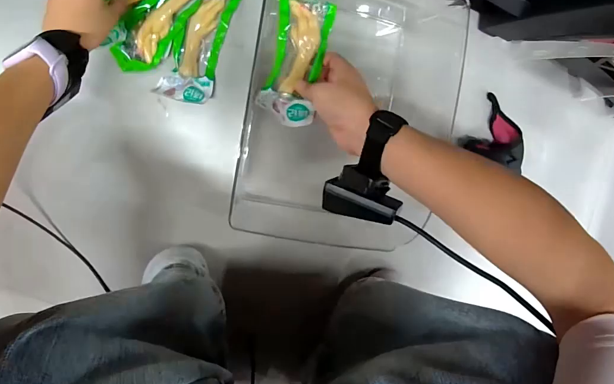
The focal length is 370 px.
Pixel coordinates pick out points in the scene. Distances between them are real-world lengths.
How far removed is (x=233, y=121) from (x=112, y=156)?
0.170m

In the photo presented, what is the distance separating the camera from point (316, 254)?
495 millimetres

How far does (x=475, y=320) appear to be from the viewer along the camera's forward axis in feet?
0.884

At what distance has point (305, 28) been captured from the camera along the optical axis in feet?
1.246

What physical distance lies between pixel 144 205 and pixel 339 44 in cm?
33.9

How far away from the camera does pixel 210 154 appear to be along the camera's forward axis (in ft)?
1.501

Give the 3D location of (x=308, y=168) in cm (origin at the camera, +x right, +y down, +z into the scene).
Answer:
(0.2, -3.0, 47.2)

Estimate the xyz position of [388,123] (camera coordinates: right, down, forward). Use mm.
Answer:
(72, -59, 309)

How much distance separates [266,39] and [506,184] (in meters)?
0.333

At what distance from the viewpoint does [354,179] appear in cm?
31.9

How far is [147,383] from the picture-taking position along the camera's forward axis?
0.550ft

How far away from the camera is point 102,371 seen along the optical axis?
0.530 feet

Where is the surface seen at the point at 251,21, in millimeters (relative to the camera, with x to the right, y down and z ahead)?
(-67, -229, 448)

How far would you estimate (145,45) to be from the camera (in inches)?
14.96

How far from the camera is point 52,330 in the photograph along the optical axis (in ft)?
0.506

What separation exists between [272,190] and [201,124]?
0.124 meters
